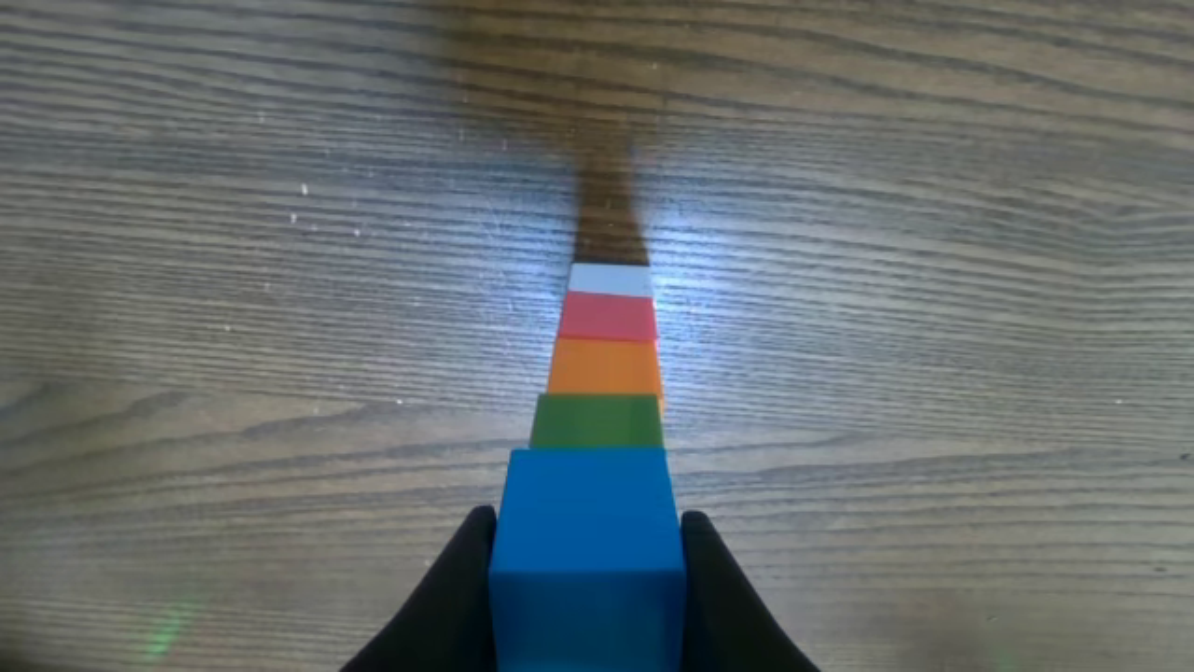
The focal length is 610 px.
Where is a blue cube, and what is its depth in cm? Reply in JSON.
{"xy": [586, 562], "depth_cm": 7.8}
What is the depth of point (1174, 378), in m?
0.213
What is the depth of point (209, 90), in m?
0.177
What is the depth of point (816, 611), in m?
0.271
